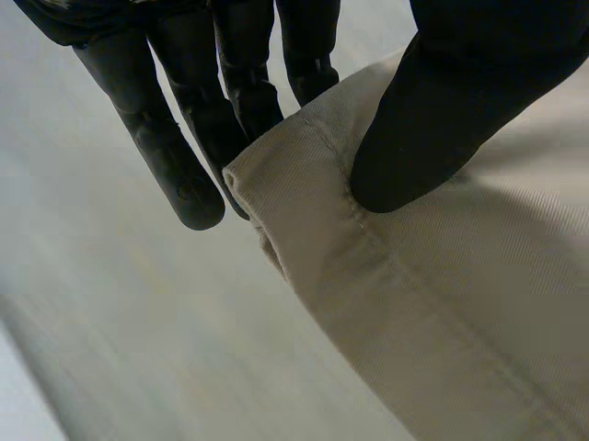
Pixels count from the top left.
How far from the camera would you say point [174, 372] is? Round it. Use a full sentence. Seen from the camera, point [174, 372] lies at a depth of 0.52 m.
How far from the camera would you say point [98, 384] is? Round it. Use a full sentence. Seen from the camera, point [98, 384] lies at a depth of 0.52 m.
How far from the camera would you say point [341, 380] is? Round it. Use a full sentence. Seen from the camera, point [341, 380] lies at a depth of 0.51 m.
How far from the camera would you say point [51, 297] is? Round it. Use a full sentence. Seen from the camera, point [51, 297] lies at a depth of 0.55 m.
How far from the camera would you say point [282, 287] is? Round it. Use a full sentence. Seen from the camera, point [282, 287] lies at a depth of 0.54 m.
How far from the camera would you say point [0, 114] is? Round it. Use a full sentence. Seen from the camera, point [0, 114] lies at a depth of 0.65 m.
